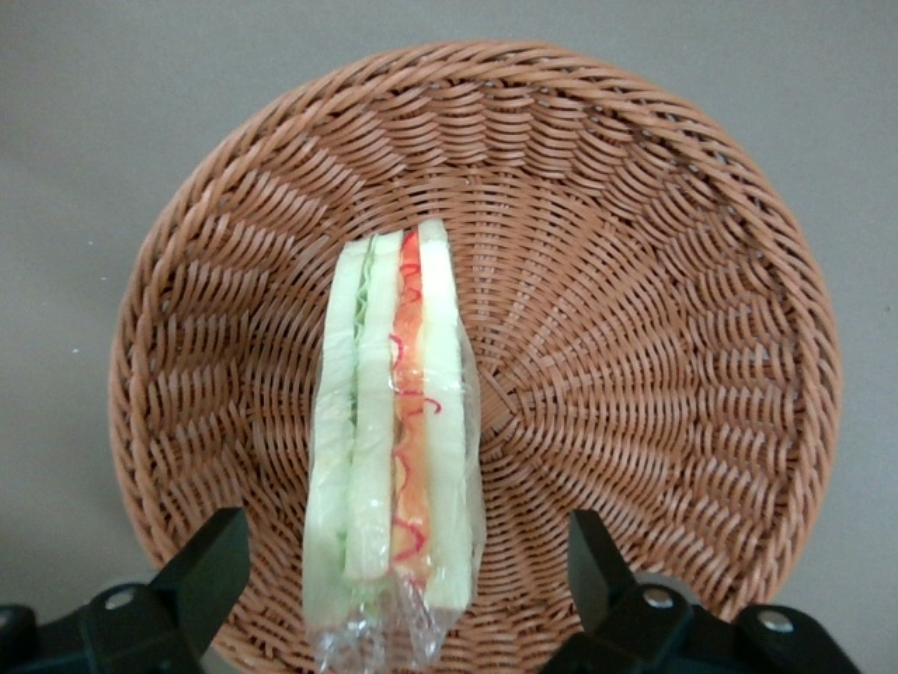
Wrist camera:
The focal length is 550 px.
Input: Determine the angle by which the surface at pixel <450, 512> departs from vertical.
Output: About 46°.
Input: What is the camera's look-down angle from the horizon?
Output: About 82°.
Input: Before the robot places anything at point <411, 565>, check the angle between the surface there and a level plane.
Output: About 23°.
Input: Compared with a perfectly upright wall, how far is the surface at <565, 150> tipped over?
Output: About 27°.
